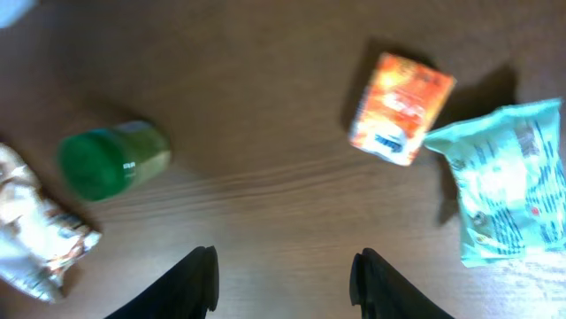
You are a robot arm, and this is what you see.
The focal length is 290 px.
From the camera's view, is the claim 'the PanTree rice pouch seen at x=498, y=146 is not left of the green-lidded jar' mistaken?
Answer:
no
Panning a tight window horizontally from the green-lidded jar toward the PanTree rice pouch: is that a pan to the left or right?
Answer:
right
